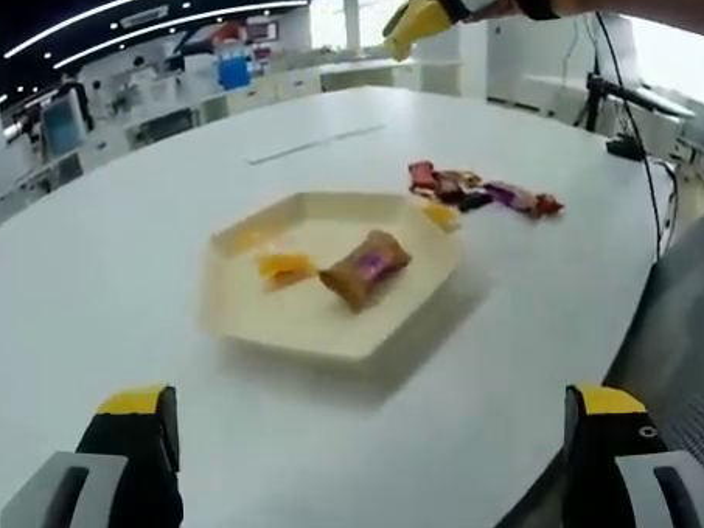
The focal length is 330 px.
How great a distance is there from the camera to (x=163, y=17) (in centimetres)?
410.0

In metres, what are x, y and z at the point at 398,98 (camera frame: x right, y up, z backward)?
(0.146, 0.532, -0.958)

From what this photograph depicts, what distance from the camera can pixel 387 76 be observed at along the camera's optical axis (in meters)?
2.859

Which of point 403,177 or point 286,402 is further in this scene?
point 403,177

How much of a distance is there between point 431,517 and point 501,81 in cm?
541.5

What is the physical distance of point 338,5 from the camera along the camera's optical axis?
4.764m

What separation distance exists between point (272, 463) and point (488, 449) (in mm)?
119

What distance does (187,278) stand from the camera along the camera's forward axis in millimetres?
299

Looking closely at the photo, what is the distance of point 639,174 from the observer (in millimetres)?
424

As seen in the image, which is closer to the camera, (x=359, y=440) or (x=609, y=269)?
(x=359, y=440)

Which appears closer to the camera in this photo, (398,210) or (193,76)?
(398,210)

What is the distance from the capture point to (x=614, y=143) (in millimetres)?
504

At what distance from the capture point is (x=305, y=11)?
199.16 inches

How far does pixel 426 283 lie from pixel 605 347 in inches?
6.02

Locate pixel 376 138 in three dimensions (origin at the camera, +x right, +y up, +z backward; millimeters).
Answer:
(46, 240, -601)

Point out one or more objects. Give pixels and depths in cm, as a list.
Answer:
- container (328, 320): 23.6 cm
- large white oval table (95, 289): 29.7 cm

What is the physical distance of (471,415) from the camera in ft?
0.554

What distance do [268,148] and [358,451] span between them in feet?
1.935
